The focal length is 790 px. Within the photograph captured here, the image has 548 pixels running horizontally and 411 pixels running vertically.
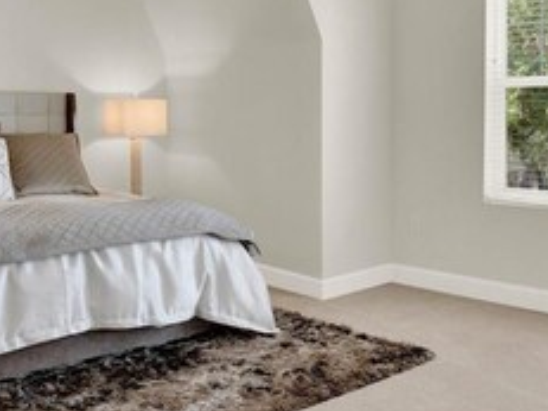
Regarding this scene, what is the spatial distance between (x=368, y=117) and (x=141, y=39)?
1930 millimetres

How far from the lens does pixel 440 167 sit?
197 inches

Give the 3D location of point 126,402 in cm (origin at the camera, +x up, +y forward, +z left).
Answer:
(-74, 321, 56)

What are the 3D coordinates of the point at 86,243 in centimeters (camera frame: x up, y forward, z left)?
(-15, 352, 80)

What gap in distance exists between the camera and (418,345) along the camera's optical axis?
3.94 meters

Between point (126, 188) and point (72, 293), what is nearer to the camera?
point (72, 293)

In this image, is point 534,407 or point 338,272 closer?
point 534,407

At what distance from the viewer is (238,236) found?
3.98 m

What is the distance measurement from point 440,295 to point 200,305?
1749 mm

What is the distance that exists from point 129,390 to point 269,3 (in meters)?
2.58

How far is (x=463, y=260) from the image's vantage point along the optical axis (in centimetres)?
496

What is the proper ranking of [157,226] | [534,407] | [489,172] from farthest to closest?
1. [489,172]
2. [157,226]
3. [534,407]

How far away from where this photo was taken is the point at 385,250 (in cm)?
534

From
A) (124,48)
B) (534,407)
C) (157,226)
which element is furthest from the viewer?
(124,48)

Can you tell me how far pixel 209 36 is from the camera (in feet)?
18.0

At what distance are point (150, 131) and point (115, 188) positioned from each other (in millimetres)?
606

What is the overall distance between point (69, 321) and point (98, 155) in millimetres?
2495

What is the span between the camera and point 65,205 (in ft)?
12.8

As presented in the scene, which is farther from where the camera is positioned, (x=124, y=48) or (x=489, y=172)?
(x=124, y=48)

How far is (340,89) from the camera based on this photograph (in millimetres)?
4873

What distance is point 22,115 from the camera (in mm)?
5383

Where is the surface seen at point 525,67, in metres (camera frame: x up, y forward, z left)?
(0.83, 4.66, -1.52)

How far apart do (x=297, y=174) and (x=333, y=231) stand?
416mm
